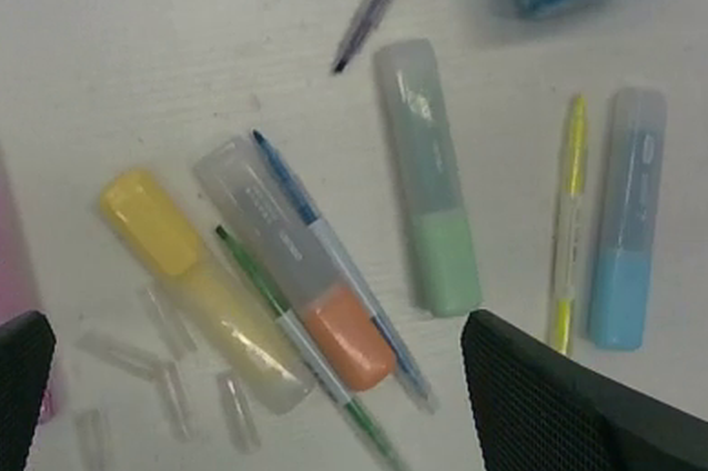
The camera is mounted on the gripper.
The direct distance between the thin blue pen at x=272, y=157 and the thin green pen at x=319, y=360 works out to 87 millimetres.
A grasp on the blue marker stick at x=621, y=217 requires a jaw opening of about 24 millimetres.
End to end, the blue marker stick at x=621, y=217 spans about 119 millimetres.
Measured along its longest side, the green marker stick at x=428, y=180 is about 116 millimetres.
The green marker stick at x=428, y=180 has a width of 23 millimetres.
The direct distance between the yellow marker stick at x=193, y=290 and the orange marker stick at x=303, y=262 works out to 45 millimetres.
